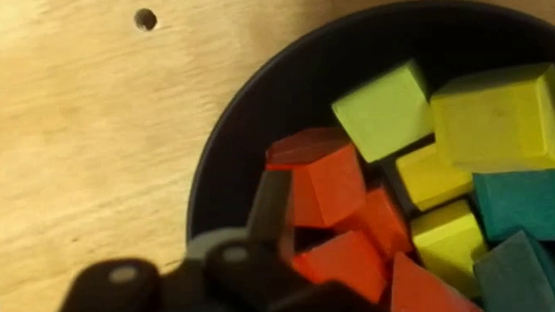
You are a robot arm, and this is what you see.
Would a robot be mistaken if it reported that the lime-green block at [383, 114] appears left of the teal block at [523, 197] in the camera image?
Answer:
no
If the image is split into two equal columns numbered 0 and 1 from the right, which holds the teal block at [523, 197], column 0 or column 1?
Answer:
column 0
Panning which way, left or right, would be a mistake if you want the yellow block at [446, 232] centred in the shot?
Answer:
left
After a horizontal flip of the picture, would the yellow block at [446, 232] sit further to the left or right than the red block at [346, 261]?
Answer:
left
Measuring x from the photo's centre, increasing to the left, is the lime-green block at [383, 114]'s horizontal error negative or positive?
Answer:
negative
